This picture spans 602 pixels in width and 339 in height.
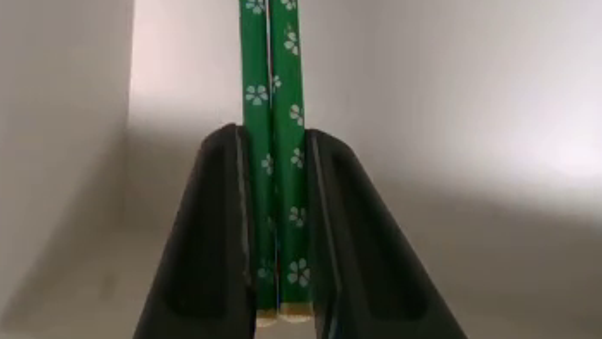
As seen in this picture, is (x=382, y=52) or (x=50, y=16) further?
(x=382, y=52)

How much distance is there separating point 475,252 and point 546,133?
2.91 inches

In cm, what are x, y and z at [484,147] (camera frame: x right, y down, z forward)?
(9.2, -1.1, 29.9)

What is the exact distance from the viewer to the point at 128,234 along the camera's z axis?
1.089 ft

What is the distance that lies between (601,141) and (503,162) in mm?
45

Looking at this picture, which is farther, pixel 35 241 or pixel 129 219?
pixel 129 219

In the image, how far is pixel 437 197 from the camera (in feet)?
1.023

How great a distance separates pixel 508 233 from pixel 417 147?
0.068 meters

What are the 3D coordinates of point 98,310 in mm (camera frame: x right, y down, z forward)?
(-98, 68, 261)

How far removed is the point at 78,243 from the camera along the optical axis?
28.3cm

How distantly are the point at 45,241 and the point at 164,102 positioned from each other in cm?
10.5

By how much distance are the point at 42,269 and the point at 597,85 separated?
275 millimetres

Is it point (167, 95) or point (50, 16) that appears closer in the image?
point (50, 16)

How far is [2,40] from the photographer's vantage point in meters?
0.180

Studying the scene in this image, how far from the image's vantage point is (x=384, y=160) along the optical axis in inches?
12.12

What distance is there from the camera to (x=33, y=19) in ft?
0.646

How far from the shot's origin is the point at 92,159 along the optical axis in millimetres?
278

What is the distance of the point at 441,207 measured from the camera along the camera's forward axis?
314 mm

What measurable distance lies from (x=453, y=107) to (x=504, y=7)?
0.052m

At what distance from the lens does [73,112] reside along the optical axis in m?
0.246

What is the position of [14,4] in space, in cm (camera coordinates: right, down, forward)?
(-9.9, -5.7, 18.3)
